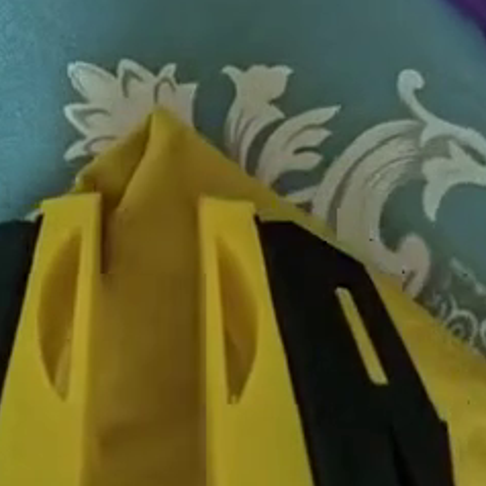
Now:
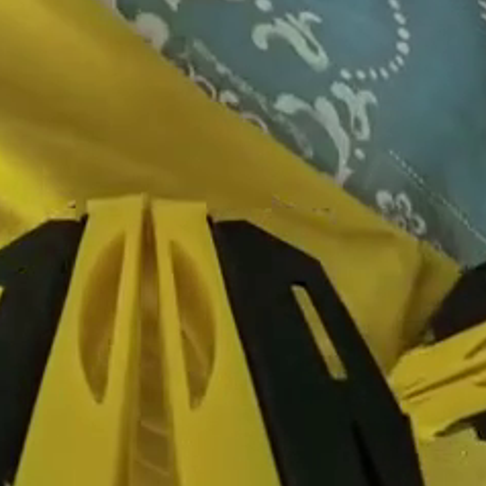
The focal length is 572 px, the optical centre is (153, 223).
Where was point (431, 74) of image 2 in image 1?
out of view
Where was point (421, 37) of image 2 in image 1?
out of view
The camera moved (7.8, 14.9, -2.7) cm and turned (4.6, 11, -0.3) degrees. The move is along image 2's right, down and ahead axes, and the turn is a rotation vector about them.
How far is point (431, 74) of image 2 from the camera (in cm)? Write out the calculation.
Match in image 1: out of view, so can't triangulate
Depth ≈ 40.9 cm
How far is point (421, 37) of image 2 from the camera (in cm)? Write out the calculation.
Match in image 1: out of view, so can't triangulate
Depth ≈ 42.4 cm
